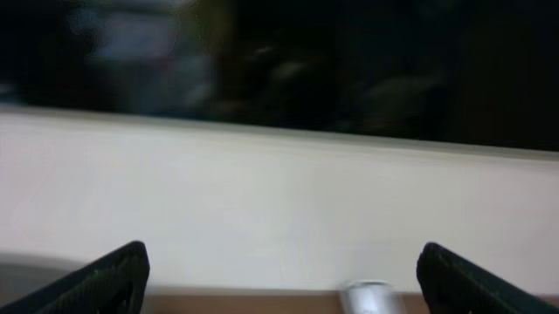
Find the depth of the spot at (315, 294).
67.1 cm
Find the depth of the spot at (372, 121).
57.4 cm
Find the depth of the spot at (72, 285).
6.6 cm
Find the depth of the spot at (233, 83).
54.3 cm
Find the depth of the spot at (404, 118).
57.3 cm
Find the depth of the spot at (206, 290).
64.1 cm
